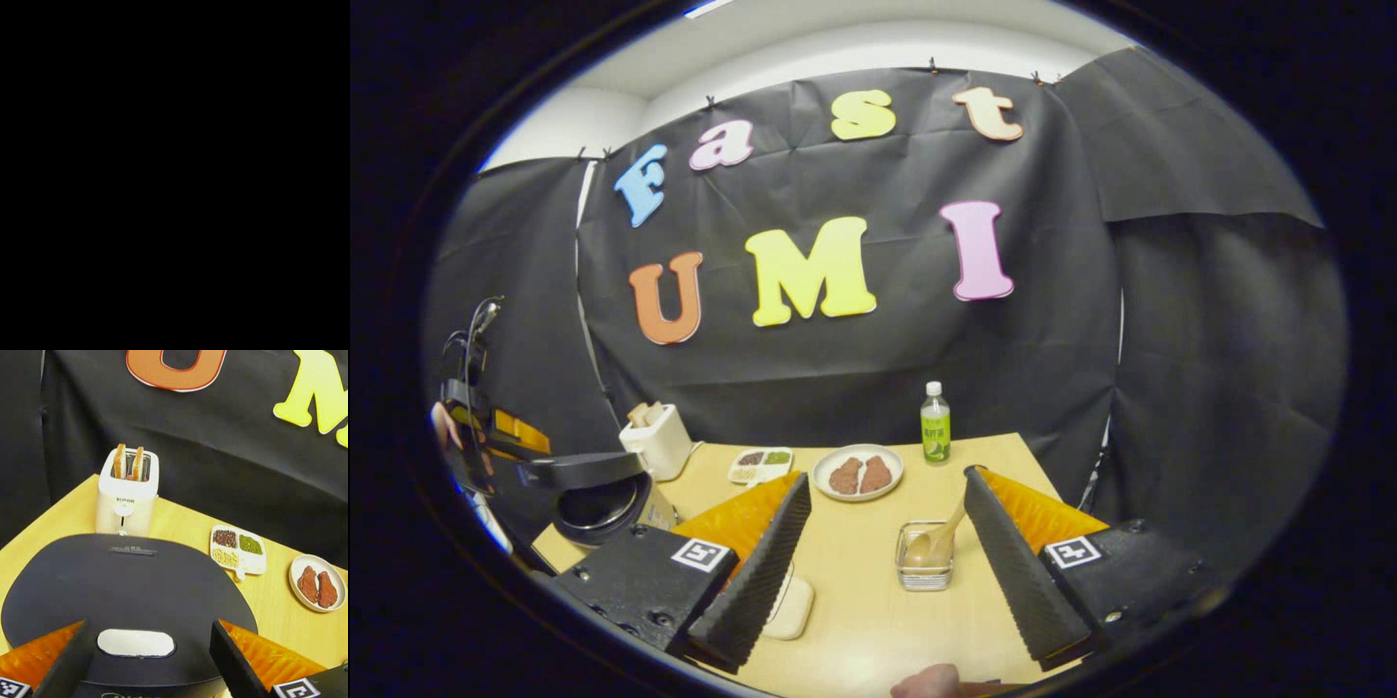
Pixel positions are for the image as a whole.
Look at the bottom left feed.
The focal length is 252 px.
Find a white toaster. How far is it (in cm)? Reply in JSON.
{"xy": [125, 489], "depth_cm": 45.6}
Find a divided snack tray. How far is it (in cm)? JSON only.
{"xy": [238, 546], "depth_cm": 60.5}
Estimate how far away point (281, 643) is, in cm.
40.4
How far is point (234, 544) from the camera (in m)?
0.611
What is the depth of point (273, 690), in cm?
6.8
